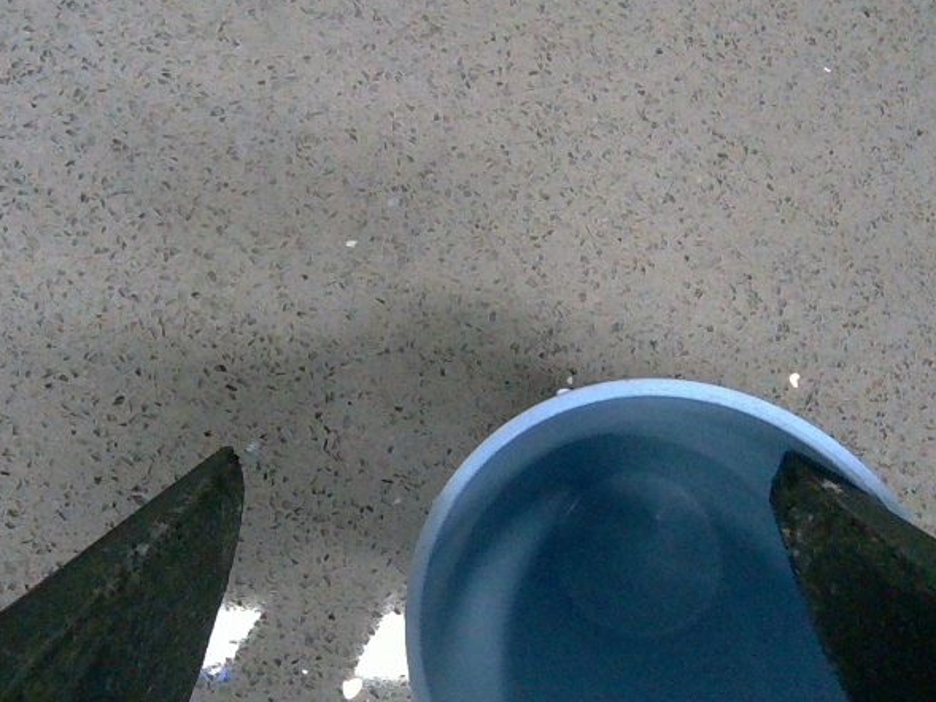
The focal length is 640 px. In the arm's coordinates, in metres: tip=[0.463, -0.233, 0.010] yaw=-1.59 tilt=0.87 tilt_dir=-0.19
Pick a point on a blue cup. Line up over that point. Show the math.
Blue cup: at (601, 580)
Spot straight below the gripper: (497, 479)
Error right in the picture ≈ 0.052 m
Error up in the picture ≈ -0.016 m
Picture right, in the arm's axes = (cos(yaw), sin(yaw)) = (cos(-1.59), sin(-1.59)) = (-0.019, -1.000)
Picture up, in the arm's axes = (-sin(yaw), cos(yaw)) = (1.000, -0.019)
Move = error right · picture right + error up · picture up = 0.052 · (-0.019, -1.000) + (-0.016) · (1.000, -0.019) = (-0.017, -0.052) m
Goal = tip + move = (0.463, -0.233) + (-0.017, -0.052) = (0.446, -0.285) m
Length of the move = √((-0.017)² + (-0.052)²) = 0.055 m
Lined up before moving (within 0.02 m)? 0.055 ≥ 0.02, so no
